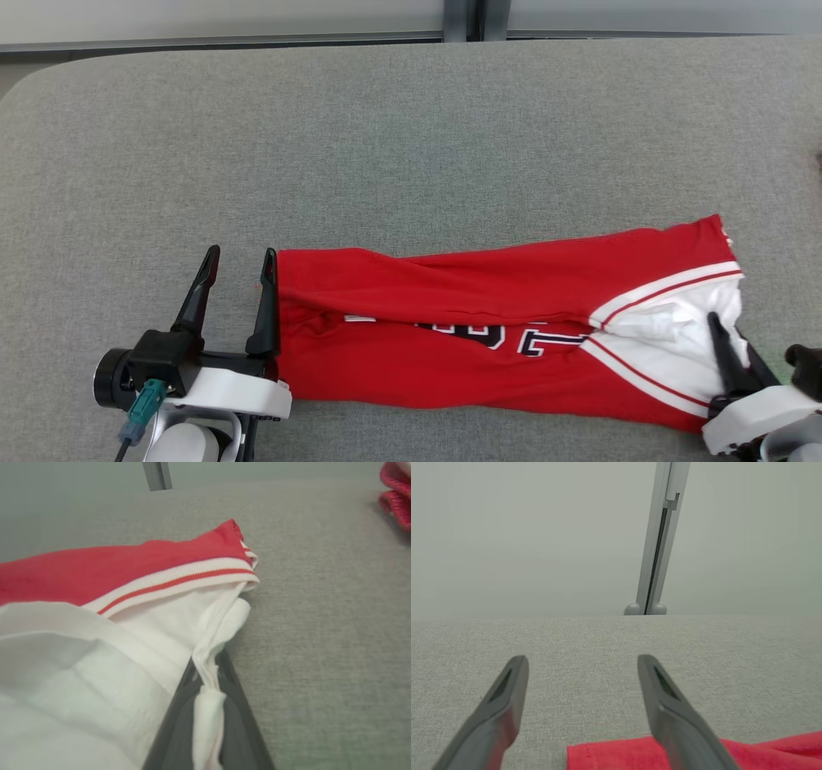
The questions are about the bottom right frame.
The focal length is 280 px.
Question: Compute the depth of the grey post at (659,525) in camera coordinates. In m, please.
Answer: 0.675 meters.

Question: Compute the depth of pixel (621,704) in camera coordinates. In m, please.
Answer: 0.227 meters.

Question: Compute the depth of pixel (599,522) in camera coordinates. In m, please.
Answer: 0.638 meters.

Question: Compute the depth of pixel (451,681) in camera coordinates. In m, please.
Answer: 0.231 meters.

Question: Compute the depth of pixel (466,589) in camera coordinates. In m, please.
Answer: 0.640 meters.

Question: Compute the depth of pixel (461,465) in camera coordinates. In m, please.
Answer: 0.535 meters.

